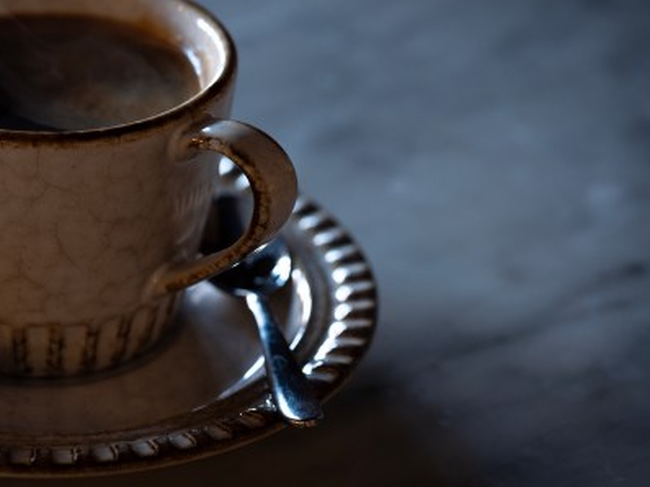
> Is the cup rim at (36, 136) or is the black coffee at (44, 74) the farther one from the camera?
That would be the black coffee.
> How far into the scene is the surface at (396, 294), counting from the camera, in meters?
I'd say 0.49 meters.
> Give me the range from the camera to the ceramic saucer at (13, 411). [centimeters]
The depth is 43 centimeters.
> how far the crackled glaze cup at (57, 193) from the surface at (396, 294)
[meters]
Roughly 0.12 meters.
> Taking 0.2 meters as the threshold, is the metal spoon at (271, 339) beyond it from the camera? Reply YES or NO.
YES.
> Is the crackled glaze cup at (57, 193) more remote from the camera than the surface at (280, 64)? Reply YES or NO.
NO.
